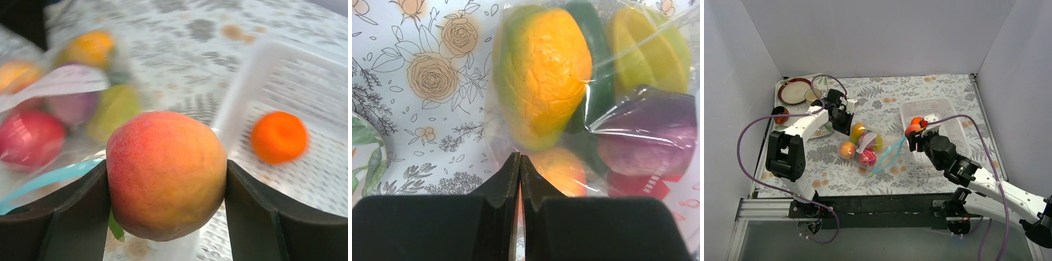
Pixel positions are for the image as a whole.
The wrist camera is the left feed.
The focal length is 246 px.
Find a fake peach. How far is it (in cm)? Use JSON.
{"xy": [165, 173], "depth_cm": 10.7}
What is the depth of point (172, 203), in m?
0.107
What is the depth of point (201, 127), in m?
0.127
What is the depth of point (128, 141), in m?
0.117
